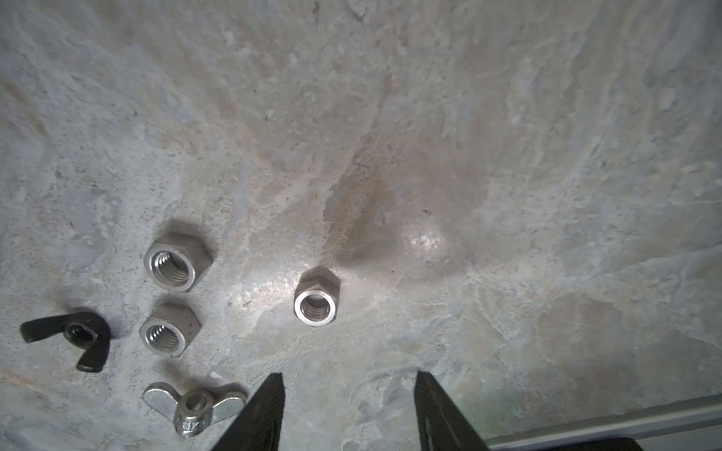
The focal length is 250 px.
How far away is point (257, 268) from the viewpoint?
0.13 metres

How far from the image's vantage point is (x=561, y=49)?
92mm

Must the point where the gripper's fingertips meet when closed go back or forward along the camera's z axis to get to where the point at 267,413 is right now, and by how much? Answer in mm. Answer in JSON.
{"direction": "back", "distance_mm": 20}

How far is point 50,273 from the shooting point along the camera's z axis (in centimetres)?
13.3

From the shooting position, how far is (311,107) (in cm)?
10.1

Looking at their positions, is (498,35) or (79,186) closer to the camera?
(498,35)

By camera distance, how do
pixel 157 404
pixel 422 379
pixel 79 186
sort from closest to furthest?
pixel 422 379
pixel 79 186
pixel 157 404

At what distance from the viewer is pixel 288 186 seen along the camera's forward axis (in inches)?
4.45

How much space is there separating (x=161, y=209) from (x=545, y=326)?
0.20 meters

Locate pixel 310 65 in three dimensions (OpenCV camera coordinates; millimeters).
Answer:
(-15, -63, 96)

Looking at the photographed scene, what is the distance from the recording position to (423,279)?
5.02 inches

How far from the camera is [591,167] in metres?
0.11

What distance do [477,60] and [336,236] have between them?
8.6cm

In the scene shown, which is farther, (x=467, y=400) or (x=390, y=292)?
(x=467, y=400)

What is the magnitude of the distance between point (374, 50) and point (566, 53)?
0.229ft

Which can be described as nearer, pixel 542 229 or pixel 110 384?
pixel 542 229

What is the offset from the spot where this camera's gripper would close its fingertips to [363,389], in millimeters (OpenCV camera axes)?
(10, 34, 61)

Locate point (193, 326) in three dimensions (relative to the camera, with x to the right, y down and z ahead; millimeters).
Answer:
(-84, 42, 137)

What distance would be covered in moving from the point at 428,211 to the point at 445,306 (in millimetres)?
50

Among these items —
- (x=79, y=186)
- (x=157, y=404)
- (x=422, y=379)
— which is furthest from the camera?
(x=157, y=404)

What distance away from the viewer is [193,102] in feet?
0.33

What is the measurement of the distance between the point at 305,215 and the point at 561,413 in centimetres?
19.5

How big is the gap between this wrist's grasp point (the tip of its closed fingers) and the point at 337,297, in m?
0.04

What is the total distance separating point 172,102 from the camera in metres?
0.10

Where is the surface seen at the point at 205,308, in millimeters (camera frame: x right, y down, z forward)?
(-78, 33, 138)

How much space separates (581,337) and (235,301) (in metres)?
0.19

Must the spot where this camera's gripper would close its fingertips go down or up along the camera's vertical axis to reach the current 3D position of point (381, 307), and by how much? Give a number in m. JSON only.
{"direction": "up", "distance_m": 0.018}
